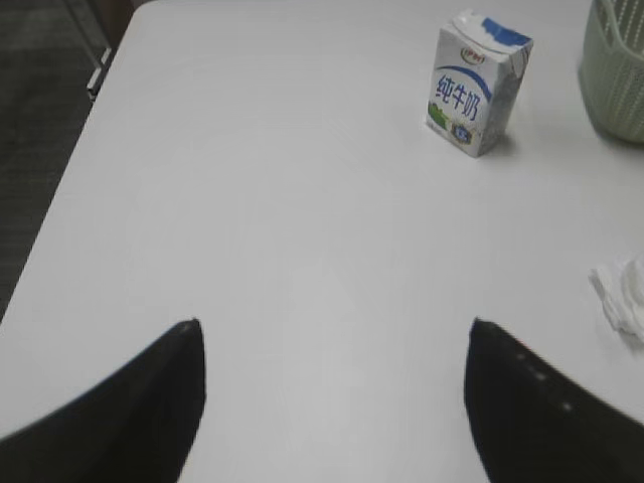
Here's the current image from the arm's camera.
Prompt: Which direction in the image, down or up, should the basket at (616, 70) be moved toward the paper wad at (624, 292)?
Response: down

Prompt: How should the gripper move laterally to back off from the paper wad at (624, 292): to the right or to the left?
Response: left

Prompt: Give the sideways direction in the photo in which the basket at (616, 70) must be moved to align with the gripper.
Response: left

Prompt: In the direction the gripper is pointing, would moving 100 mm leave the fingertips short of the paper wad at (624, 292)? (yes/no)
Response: yes

